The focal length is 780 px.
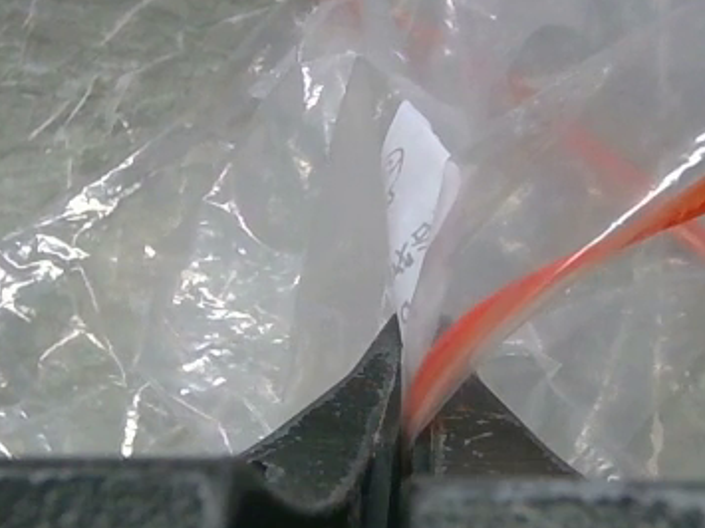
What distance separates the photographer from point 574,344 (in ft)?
1.090

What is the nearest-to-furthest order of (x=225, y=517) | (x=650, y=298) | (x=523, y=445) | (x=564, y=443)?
(x=225, y=517), (x=523, y=445), (x=564, y=443), (x=650, y=298)

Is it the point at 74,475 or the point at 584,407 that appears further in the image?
the point at 584,407

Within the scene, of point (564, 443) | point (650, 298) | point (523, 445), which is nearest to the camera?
point (523, 445)

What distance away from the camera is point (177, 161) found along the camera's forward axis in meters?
0.353

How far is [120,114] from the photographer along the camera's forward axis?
36.0cm

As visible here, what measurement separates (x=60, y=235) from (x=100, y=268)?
22mm

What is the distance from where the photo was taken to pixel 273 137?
358 millimetres

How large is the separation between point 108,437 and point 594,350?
20.0cm

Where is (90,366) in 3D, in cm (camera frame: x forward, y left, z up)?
(31.9, 10.1, -4.0)

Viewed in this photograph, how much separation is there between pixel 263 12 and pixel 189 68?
4.8cm

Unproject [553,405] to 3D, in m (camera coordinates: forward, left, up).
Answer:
(0.322, -0.085, -0.060)

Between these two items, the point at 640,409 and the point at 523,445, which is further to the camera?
the point at 640,409

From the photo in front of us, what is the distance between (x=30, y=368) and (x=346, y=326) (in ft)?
0.399

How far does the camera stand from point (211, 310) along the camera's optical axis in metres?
0.329

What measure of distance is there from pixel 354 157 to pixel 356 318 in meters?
0.073

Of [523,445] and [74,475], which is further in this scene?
[523,445]

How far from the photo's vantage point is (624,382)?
0.330 metres

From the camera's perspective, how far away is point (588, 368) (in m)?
0.329

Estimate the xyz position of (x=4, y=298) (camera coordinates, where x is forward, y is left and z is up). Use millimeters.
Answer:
(326, 136, -13)

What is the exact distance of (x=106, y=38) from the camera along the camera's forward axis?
37.3 centimetres

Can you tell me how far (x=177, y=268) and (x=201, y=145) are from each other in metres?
0.059

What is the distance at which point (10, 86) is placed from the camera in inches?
14.19
